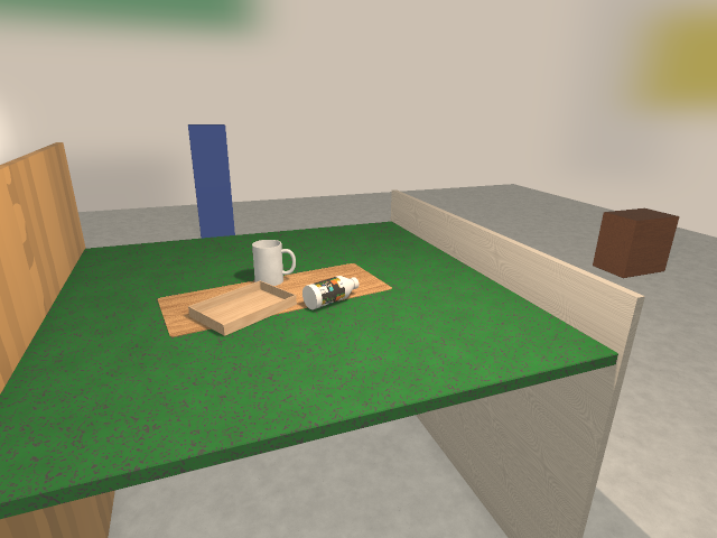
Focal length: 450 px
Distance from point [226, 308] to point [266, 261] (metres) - 0.171m
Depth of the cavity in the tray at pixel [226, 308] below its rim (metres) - 0.024m
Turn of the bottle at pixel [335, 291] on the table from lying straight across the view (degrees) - 41°
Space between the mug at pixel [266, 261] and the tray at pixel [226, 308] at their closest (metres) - 0.023m
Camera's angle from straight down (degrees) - 69°
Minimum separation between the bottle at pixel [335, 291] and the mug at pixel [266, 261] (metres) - 0.133m
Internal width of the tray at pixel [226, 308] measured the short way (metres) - 0.132m
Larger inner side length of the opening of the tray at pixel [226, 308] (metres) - 0.201m
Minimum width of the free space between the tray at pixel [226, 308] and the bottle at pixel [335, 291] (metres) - 0.015m
